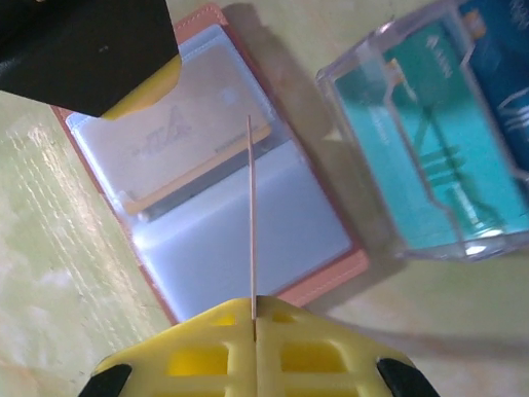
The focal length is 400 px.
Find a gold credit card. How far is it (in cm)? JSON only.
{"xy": [144, 154], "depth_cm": 20.5}
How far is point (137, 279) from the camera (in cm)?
21.4
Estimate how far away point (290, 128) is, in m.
0.210
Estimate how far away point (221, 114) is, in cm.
20.2
